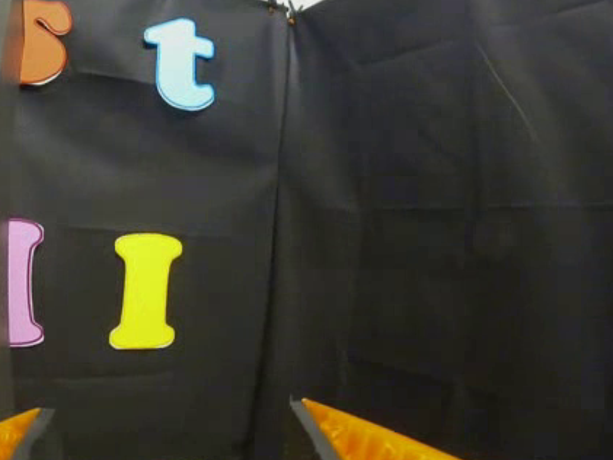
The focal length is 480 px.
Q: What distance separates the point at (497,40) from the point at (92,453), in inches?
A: 54.6 in
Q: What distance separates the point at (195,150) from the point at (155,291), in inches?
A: 16.7 in
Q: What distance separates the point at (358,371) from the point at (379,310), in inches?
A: 6.3 in
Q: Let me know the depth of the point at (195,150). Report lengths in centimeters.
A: 116.3 cm
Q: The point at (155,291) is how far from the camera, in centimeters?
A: 109.4 cm
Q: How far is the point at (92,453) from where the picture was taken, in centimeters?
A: 98.1 cm
